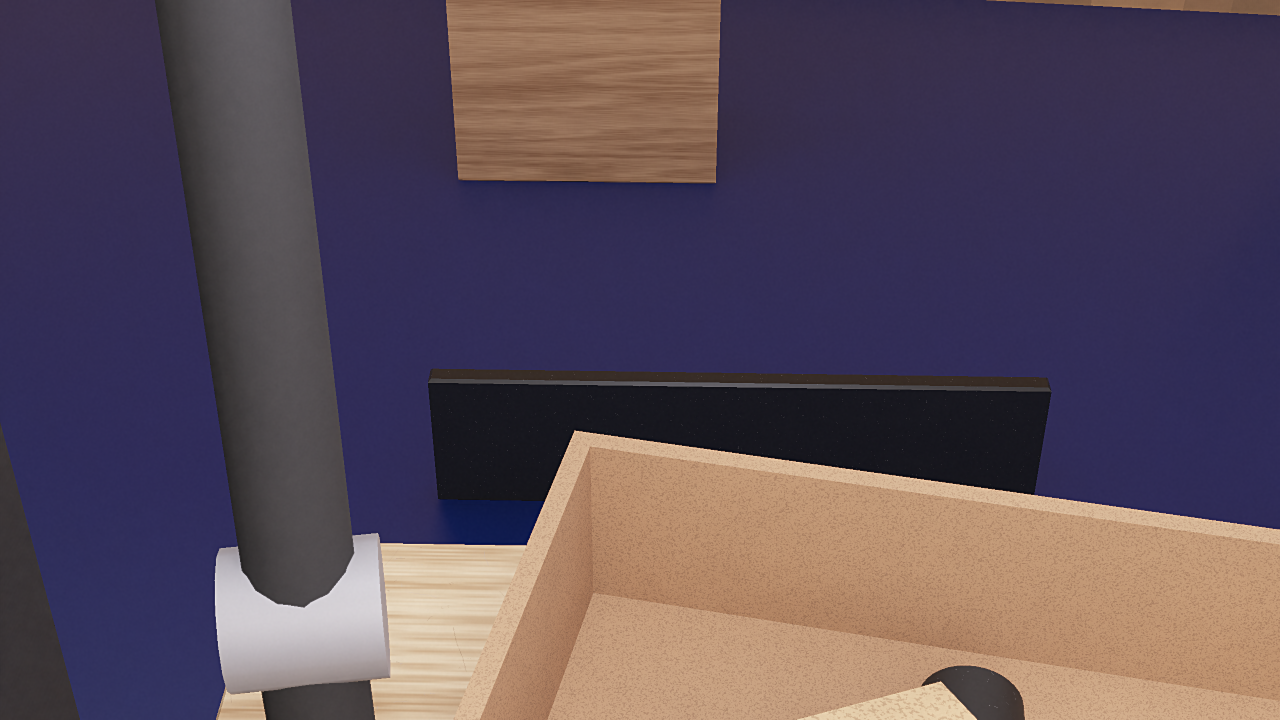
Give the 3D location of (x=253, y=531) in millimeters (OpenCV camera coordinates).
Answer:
(-168, 75, 765)

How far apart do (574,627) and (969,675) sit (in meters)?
0.24

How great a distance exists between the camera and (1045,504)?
990mm

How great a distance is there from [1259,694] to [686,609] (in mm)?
341

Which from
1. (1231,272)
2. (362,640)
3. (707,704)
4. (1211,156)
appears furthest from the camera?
(1211,156)

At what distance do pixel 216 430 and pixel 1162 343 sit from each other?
1.46 m

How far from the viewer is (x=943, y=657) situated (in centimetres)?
105.5

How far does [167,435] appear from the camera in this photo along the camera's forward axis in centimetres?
256.3

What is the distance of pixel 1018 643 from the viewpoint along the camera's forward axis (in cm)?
104.6

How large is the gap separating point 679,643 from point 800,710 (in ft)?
0.29

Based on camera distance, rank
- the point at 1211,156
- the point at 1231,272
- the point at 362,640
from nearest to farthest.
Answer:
the point at 362,640, the point at 1231,272, the point at 1211,156

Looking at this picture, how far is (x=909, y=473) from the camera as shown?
2.39m

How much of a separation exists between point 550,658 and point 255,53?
0.45 metres

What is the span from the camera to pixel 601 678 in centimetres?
104.1

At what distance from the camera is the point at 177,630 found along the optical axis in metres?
2.24

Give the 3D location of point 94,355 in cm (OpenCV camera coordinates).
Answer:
(-84.7, -0.7, 272.7)

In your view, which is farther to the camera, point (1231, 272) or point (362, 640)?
point (1231, 272)

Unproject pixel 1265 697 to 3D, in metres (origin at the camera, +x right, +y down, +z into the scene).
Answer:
(0.366, 0.197, 1.027)

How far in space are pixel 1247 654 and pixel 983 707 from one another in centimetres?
19.2

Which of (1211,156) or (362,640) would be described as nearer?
(362,640)

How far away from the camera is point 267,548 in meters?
0.77

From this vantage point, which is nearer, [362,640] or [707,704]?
[362,640]

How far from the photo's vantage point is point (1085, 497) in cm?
244.7
